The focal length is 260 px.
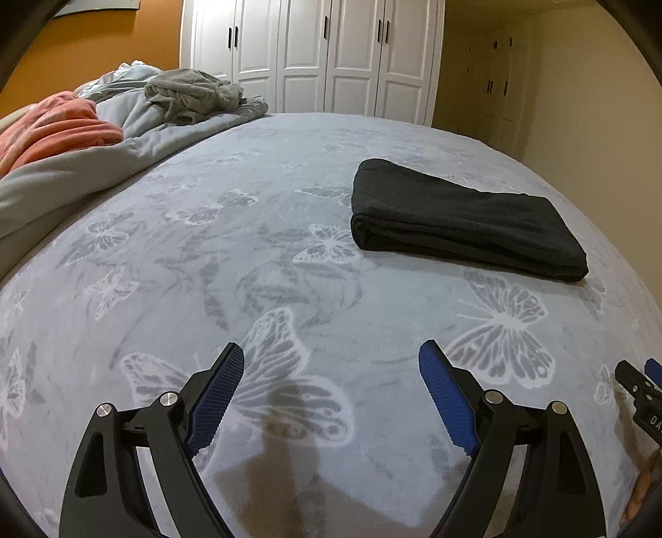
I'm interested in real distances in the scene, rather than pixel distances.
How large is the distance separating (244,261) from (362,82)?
6.702 ft

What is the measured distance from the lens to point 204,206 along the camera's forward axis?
29.1cm

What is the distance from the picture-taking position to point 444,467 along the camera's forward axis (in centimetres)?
9.4

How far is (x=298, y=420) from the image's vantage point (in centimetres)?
11.5

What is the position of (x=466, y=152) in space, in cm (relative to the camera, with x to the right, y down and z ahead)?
(45.7, -43.4, 71.1)

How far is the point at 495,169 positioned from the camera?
599 millimetres

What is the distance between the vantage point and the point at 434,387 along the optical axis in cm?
9.5

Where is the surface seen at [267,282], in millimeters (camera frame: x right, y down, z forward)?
(-50, 3, 191)

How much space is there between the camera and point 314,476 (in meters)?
0.093

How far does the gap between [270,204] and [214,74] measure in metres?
2.289

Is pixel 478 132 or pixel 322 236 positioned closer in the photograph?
pixel 322 236

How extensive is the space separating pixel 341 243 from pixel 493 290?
0.147m

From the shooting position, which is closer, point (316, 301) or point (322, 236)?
point (316, 301)

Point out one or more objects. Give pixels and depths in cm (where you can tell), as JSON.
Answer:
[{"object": "pants", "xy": [464, 215], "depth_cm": 23.2}, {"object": "rumpled bedding", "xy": [124, 124]}, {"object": "bed", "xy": [257, 265], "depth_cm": 20.5}]

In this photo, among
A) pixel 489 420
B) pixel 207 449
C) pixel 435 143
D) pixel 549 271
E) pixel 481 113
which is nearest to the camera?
pixel 489 420

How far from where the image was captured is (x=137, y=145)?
0.445 m

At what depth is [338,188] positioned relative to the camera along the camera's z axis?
0.338 meters

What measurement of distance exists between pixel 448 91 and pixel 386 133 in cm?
343.1
